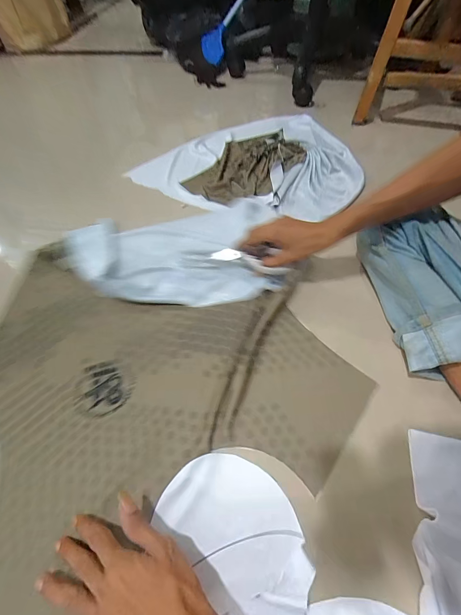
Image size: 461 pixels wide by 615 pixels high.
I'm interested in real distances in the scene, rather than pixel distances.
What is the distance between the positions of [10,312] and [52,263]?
0.117m

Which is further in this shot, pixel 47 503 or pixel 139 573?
pixel 47 503

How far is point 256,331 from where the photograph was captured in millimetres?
423

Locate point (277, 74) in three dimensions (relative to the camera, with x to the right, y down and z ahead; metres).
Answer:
(0.189, -0.933, 1.137)

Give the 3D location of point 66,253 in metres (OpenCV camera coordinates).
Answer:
(-0.319, -0.105, 0.551)

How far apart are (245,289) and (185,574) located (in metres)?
0.362

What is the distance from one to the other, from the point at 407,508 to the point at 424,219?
370 mm

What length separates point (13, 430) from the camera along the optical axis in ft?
1.234

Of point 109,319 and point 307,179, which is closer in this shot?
point 109,319

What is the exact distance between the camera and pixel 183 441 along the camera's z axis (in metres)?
0.354

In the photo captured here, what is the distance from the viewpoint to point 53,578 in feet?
0.902

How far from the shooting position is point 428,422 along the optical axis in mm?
365

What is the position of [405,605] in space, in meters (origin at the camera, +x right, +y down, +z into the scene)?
(0.164, 0.280, 0.267)

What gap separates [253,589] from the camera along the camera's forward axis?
273 millimetres

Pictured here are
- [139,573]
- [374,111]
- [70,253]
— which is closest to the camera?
[139,573]

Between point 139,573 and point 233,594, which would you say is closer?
point 139,573

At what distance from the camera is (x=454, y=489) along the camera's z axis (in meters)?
0.321

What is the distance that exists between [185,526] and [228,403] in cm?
13.8

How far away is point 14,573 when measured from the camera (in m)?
0.294

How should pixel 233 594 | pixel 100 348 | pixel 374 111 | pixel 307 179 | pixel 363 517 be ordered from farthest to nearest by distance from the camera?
pixel 374 111 → pixel 307 179 → pixel 100 348 → pixel 363 517 → pixel 233 594

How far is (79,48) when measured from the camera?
4.948 ft

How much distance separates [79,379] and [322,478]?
1.145 feet

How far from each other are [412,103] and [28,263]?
1241 mm
